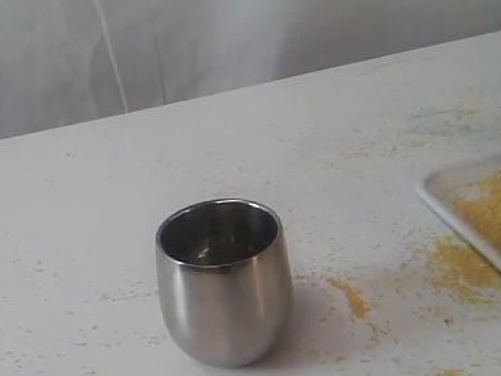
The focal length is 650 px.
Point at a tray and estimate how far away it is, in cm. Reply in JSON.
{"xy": [435, 188], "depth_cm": 48.1}
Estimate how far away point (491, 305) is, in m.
0.371
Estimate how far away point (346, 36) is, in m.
0.746
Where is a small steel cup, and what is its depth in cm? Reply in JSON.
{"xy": [225, 287], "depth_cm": 31.0}
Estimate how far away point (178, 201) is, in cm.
51.4
